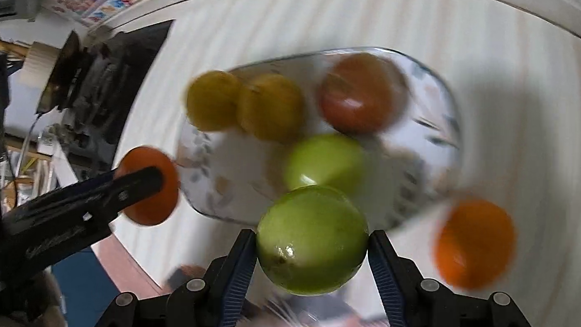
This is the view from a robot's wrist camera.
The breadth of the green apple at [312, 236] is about 5 cm.
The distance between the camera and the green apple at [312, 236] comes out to 10 cm.
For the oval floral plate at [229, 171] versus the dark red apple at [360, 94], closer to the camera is the dark red apple.
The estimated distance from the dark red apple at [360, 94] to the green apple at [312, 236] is 11 cm.
